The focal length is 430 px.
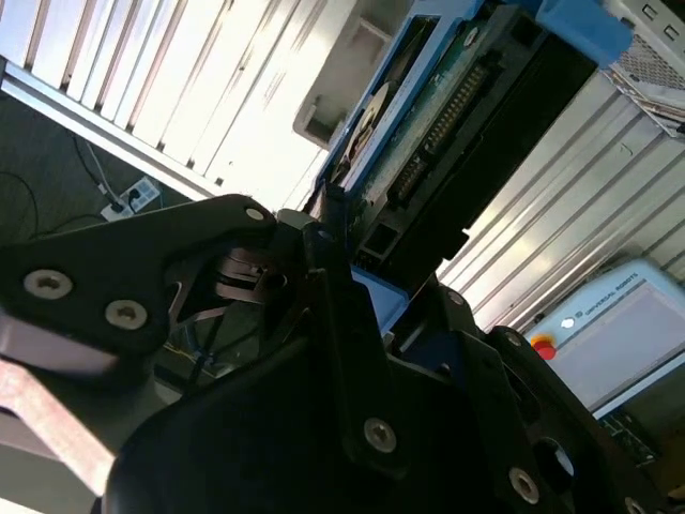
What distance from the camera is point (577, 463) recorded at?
0.311ft

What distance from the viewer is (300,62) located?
46.1cm

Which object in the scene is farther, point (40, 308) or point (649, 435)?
point (649, 435)

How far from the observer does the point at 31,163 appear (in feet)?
4.606

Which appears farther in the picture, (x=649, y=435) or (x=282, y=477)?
(x=649, y=435)

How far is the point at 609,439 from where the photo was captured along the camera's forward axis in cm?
9.9

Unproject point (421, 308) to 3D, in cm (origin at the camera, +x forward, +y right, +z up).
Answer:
(13.5, 2.5, -1.8)

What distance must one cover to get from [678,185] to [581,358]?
0.869 feet

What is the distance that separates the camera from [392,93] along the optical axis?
6.81 inches

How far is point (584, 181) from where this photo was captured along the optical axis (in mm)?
518

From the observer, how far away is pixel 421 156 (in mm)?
118

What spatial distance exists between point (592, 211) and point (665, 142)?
4.19 inches

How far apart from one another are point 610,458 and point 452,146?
0.083 m

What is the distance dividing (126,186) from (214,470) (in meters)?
1.565

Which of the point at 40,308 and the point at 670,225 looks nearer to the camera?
the point at 40,308

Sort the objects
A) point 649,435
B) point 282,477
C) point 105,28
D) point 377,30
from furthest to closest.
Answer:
1. point 649,435
2. point 105,28
3. point 377,30
4. point 282,477

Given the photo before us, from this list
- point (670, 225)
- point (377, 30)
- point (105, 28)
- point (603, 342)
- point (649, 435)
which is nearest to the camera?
point (377, 30)

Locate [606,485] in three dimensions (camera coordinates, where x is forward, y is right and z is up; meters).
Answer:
(0.087, 0.055, -0.048)

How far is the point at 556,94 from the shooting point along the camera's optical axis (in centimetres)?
10.5

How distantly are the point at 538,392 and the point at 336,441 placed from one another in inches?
2.59

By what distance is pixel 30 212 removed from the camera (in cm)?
149.2

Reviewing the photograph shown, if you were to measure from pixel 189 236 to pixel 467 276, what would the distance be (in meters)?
0.543

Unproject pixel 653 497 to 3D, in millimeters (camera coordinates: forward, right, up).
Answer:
(88, 65, -51)
